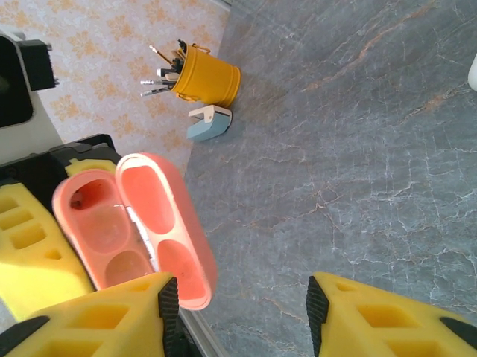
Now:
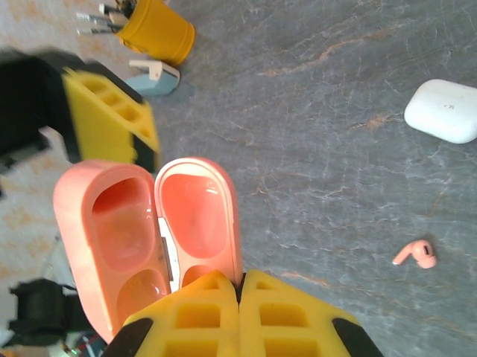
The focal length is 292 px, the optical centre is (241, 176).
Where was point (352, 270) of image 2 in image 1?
[444, 281]
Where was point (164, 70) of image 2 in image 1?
[216, 111]
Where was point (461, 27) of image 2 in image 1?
out of view
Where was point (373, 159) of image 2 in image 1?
[441, 143]
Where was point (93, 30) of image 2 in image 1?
[153, 91]
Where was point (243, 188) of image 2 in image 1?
[301, 207]
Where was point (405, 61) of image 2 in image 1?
[458, 27]
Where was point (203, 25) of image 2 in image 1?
[246, 64]
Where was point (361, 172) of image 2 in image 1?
[430, 160]
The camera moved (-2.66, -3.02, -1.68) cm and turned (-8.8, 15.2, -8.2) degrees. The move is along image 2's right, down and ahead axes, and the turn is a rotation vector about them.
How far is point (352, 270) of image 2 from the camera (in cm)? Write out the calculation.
Same point in image 1: (444, 281)
Lens distortion: small
Corrected for the turn = (444, 281) rotated by (8.8, -15.2, 8.2) degrees = (329, 241)
Disparity in y = 241 - 270 = -29 px
Pixels from centre = 241 - 176 = 65 px
Depth = (focal length * move down - pixels from centre * move ahead) / disparity = (292 * (-3.02) - 65 * (-1.68)) / (-29) = (-881.84 - (-109.2)) / (-29) = -772.64 / (-29) = 26.6 cm
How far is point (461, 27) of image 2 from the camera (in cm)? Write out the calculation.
Same point in image 1: out of view, so can't triangulate
Depth by eye ~ 25.9 cm
